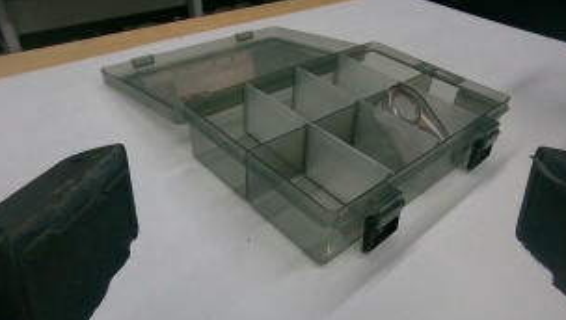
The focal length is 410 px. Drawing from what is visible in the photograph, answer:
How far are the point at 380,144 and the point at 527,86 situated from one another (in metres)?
0.24

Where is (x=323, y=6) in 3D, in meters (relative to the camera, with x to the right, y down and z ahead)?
(0.058, -0.220, 0.587)

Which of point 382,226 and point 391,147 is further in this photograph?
point 391,147

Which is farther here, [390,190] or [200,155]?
[200,155]

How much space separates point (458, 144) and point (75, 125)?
272 mm

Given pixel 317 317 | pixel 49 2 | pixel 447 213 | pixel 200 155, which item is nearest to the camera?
pixel 317 317

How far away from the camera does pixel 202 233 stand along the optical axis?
0.23 metres

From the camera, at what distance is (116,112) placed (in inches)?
12.79

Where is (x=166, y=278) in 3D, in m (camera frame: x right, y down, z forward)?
(-0.058, 0.059, 0.202)

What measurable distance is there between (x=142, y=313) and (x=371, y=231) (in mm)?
118

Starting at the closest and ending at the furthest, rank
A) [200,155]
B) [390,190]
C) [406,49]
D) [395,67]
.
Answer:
[390,190] < [200,155] < [395,67] < [406,49]

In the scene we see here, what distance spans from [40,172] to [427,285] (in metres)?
0.24

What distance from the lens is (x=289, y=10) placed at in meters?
0.61

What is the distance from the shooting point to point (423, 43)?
488 mm

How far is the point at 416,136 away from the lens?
0.25 metres

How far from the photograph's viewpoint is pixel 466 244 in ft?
0.75

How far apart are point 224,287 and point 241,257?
0.81 inches

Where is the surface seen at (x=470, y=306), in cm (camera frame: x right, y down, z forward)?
(9.4, 7.3, 19.5)

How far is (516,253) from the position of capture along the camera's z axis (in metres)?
0.23

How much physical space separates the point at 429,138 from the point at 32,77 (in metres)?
0.34

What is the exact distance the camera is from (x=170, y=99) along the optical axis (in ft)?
1.02

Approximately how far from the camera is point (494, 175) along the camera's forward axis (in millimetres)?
283

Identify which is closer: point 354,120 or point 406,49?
point 354,120
